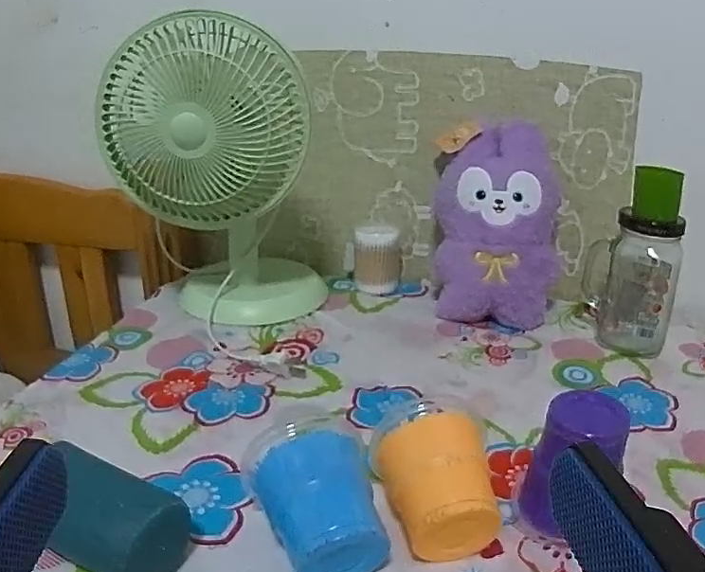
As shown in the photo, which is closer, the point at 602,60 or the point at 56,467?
the point at 56,467

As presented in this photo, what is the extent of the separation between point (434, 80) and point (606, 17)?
0.728 feet

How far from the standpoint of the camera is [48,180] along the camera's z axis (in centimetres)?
80.8

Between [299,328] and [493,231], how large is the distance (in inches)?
8.93

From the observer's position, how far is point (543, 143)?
0.622 metres

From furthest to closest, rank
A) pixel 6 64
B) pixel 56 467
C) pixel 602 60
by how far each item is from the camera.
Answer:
pixel 6 64, pixel 602 60, pixel 56 467

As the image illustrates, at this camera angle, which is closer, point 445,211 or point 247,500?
point 247,500

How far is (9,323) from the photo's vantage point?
2.947 feet

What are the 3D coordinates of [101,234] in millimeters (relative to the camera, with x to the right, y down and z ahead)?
(-358, -74, 781)

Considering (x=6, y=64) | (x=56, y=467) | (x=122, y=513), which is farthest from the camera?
(x=6, y=64)

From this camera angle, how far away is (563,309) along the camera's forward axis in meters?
0.666

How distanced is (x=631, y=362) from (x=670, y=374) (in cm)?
4.4

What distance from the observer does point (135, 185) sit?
1.825 feet

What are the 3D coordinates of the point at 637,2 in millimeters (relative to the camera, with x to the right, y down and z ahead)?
(334, -322, 558)

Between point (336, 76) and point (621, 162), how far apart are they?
35.6 centimetres

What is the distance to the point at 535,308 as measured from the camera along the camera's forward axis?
607mm

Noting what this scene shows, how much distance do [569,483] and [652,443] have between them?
0.377 meters

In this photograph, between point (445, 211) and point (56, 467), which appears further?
point (445, 211)

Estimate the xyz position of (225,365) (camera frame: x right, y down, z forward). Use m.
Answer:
(-0.119, 0.074, 0.535)

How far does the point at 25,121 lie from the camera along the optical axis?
2.581ft

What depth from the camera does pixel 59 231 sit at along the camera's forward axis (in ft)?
2.619

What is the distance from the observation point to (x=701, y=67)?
0.563 m

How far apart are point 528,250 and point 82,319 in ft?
2.196
